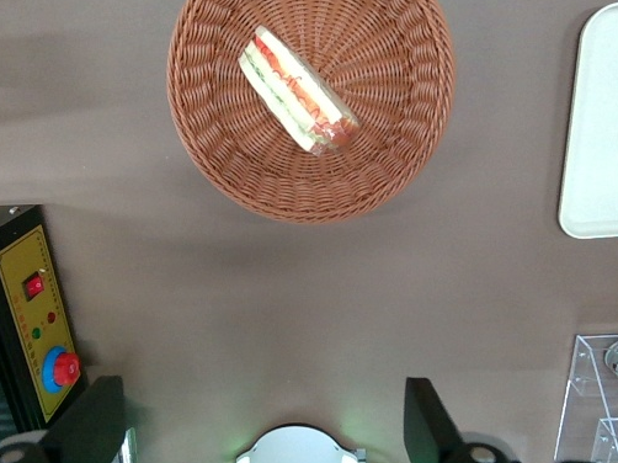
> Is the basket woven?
Yes, the basket is woven.
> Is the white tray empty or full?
The visible part is empty.
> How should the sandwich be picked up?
Grip it gently across its narrow width so the soft bread and filling aren't crushed.
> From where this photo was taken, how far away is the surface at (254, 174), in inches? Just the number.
21.7
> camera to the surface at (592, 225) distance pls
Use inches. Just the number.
23.4
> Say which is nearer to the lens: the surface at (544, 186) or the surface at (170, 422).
surface at (544, 186)
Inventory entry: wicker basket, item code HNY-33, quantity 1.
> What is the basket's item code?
HNY-33
